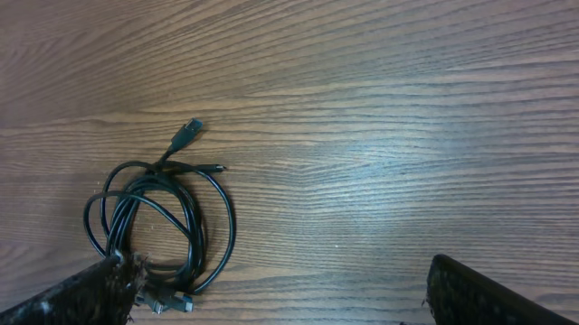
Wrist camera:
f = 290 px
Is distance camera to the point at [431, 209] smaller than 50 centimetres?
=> yes
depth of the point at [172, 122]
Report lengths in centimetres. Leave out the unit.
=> 32
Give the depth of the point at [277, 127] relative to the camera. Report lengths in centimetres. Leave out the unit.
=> 28
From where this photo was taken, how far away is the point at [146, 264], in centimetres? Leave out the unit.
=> 31
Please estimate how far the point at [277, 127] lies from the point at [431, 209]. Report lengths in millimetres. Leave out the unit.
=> 148
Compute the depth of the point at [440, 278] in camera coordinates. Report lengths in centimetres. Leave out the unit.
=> 9
